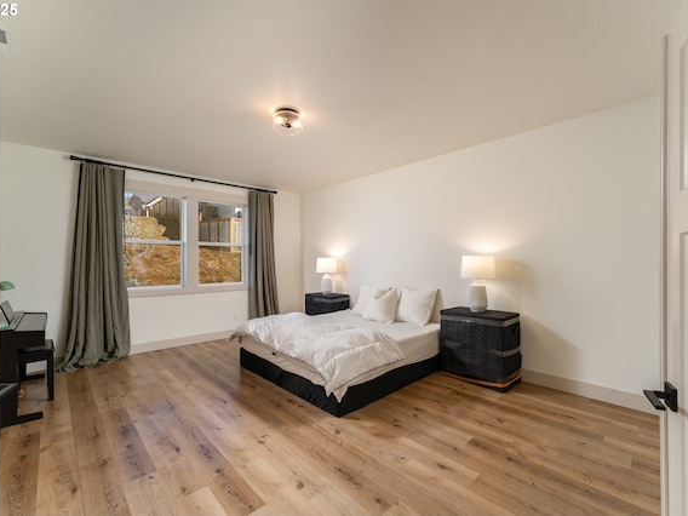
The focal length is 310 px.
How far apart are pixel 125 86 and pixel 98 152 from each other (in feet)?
6.48

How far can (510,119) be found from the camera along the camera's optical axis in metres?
2.93

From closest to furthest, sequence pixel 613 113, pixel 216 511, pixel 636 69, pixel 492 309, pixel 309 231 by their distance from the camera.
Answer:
pixel 216 511 < pixel 636 69 < pixel 613 113 < pixel 492 309 < pixel 309 231

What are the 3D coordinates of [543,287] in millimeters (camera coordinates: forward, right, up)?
(3116, 2015, -299)

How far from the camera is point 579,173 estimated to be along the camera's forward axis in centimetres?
290

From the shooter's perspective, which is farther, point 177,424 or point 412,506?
point 177,424

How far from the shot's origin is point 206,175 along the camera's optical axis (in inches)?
190

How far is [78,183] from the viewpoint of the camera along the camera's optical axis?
400cm

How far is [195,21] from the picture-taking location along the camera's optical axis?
5.73 feet

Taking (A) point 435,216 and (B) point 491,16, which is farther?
(A) point 435,216

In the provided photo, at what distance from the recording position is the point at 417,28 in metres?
1.79

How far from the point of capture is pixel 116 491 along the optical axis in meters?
1.77

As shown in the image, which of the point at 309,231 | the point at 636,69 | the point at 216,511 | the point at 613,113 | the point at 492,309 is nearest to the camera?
the point at 216,511

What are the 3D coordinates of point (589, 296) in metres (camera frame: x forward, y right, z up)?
(2.85, 2.27, -0.35)

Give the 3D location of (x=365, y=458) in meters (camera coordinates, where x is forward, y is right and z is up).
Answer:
(2.03, 0.14, -1.30)

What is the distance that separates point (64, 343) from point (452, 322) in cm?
465

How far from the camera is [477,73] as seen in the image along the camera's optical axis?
2201 mm

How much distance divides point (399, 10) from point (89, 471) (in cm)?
321

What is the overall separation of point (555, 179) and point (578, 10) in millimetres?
1723

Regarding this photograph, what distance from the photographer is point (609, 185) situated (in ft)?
8.99

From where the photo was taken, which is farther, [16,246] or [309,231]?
[309,231]

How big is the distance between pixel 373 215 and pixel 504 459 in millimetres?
3502

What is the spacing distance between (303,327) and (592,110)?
343cm
